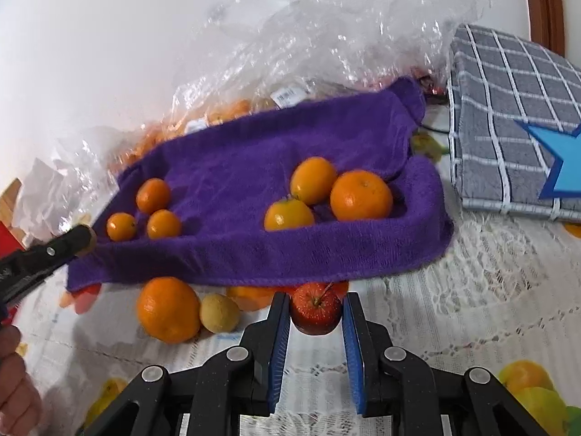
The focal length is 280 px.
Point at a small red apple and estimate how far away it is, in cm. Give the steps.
Position in the image: (314, 302)
Edges: (316, 282), (316, 335)
Span in the image = 335 - 282 = 53 px
Real span ~ 2.2 cm
Distance from the camera = focal length * real span / span in the image = 280 * 2.2 / 53 = 11.6 cm
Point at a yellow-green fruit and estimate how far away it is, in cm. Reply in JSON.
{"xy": [218, 310], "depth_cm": 15.3}
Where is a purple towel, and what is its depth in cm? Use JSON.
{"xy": [225, 173], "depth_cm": 29.5}
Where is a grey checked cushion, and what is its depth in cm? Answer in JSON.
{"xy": [506, 78], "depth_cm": 22.8}
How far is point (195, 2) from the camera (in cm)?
33.4
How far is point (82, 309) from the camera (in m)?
0.20
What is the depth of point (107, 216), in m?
0.26
